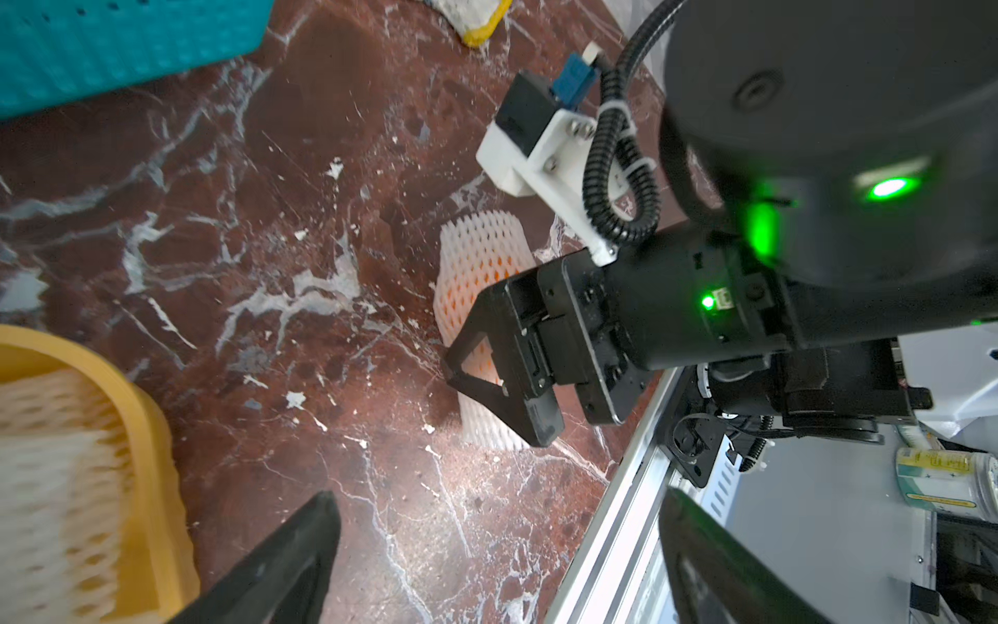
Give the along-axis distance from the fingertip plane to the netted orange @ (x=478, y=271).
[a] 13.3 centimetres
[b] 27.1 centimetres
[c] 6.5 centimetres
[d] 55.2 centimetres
a
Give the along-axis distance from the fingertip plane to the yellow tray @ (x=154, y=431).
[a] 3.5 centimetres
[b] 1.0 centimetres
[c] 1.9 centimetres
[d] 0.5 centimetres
a
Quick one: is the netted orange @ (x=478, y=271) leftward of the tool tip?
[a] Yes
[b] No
a
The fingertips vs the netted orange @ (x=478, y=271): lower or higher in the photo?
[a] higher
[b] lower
b
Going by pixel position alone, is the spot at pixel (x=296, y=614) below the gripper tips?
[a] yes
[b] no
a
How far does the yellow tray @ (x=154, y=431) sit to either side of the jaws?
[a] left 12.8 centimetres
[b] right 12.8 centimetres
a
